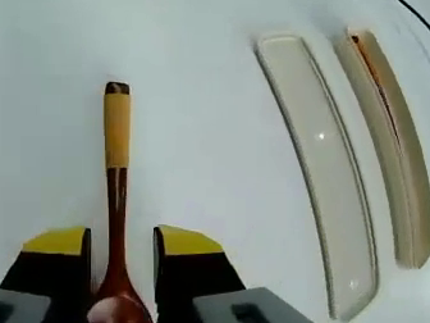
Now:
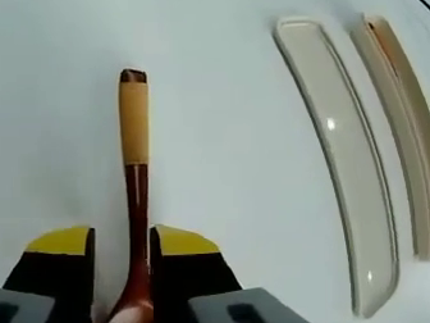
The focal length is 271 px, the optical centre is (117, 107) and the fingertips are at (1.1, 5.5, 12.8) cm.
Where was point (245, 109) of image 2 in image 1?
[222, 120]
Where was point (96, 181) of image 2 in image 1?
[82, 183]
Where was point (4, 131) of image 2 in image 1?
[0, 135]
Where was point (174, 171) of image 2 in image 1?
[155, 174]
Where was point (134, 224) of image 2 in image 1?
[113, 221]
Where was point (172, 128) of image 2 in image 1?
[151, 136]
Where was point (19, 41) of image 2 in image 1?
[16, 51]
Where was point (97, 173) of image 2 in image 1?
[83, 176]
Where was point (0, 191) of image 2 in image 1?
out of view
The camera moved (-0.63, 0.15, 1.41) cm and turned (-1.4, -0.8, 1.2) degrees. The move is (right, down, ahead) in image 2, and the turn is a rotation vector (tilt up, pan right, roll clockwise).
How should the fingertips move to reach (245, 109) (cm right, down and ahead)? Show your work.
Match in image 1: (222, 120)
Lens distortion: too large to triangulate
Depth by eye ≈ 14.8 cm
Right of the camera ≈ 7.6 cm
Down from the camera ≈ 0.1 cm
Offset = (right, down, depth) − fingertips = (7.6, 0.1, 14.8) − (1.1, 5.5, 12.8) = (6.5, -5.4, 2.0) cm
If I closed now, would that point be between the fingertips? no
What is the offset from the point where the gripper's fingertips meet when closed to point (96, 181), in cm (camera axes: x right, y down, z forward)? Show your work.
Match in image 1: (82, 183)
Lens distortion: small
Corrected for the turn = (82, 183) rotated by (1.4, 0.8, -1.2) degrees = (88, 176)
Disparity in x = 88 − 96 = -8 px, too small to triangulate
Depth by eye ≈ 13.5 cm
Right of the camera = (x − centre x) × depth ÷ focal length = (96 − 117) × 13.5 ÷ 271 = -1.0 cm
Down from the camera = (y − centre y) × depth ÷ focal length = (181 − 107) × 13.5 ÷ 271 = 3.7 cm
Offset = (right, down, depth) − fingertips = (-1.0, 3.7, 13.5) − (1.1, 5.5, 12.8) = (-2.1, -1.8, 0.7) cm
If I closed now, would that point be between the fingertips? maybe
